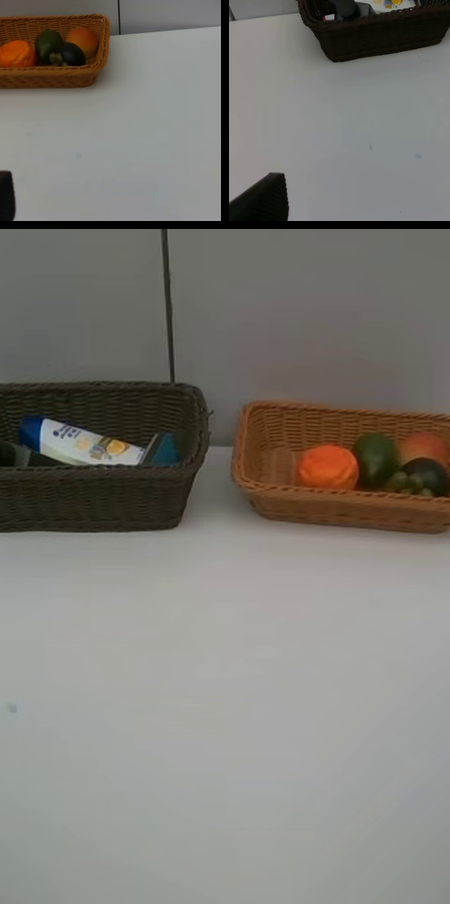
Distance, please: fingertips to the dark flat case at (x=345, y=8). 15.9 inches
whats the distance to the dark brown basket at (x=380, y=35) from the gripper fingers 15.9 inches
